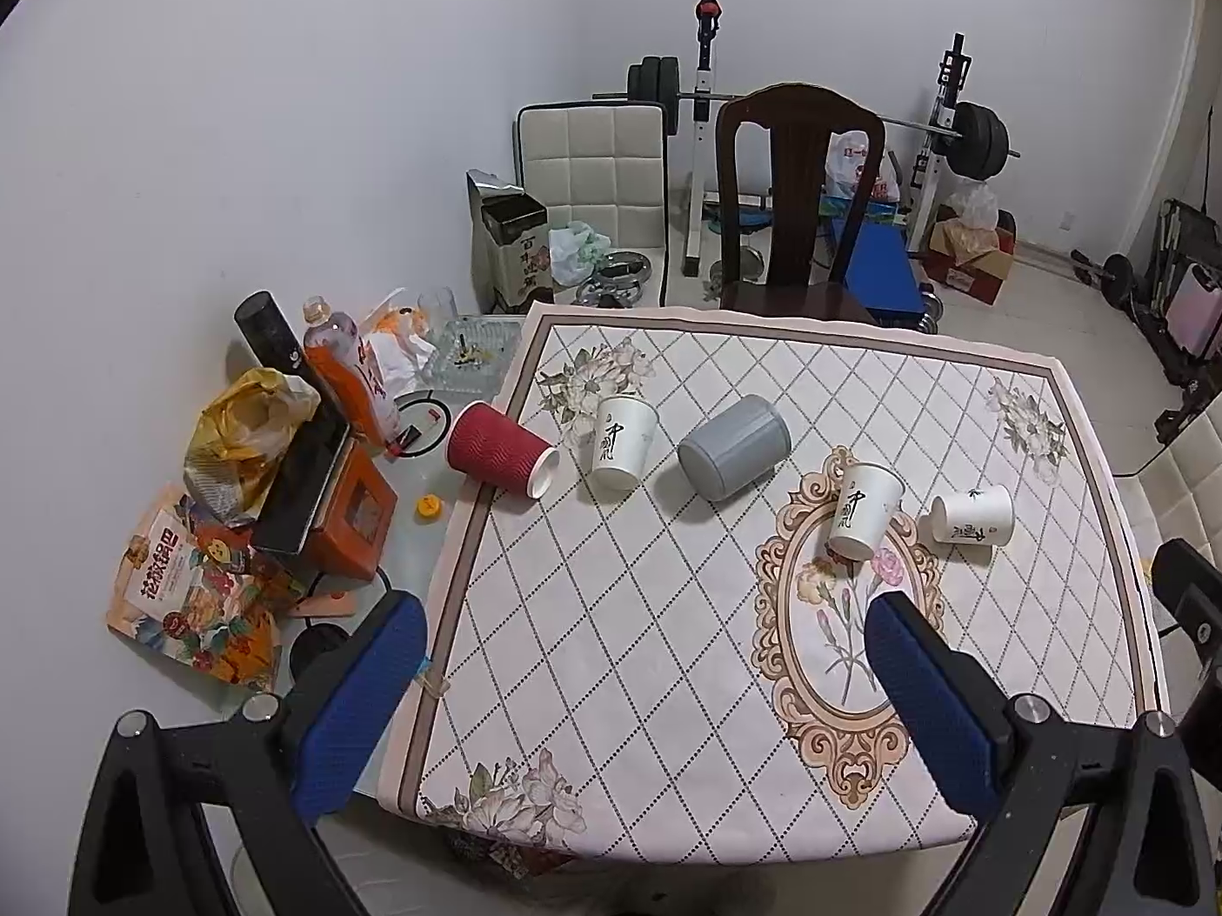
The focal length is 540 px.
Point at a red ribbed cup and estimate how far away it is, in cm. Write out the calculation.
Position in the image: (490, 446)
Edges: (488, 483), (516, 423)
Apparent span = sqrt((516 - 488)^2 + (483 - 423)^2) = 66 px
Real span: about 7.3 cm
Depth = focal length * real span / apparent span = 540 * 7.3 / 66 = 59.7 cm
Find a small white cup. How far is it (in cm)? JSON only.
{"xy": [983, 513], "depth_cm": 49.8}
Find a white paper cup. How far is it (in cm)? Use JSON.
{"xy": [871, 493], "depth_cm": 51.8}
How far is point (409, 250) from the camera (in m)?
0.874
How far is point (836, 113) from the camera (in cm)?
104.1
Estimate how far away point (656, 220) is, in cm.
139.4
